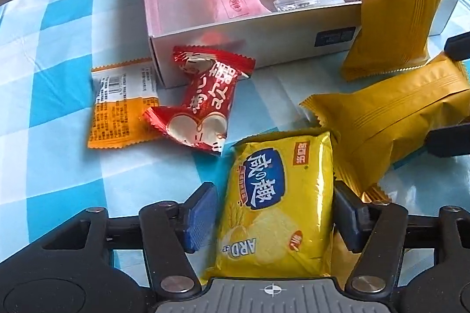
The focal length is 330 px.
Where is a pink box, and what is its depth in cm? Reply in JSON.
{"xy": [230, 36], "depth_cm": 19.8}
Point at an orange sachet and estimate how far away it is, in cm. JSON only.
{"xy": [121, 110], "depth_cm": 18.5}
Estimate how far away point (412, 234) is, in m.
0.089
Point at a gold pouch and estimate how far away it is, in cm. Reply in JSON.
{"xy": [394, 121], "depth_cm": 16.4}
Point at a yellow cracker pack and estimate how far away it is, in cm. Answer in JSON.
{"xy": [280, 210], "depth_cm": 13.1}
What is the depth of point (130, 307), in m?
0.050
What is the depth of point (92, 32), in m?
0.244
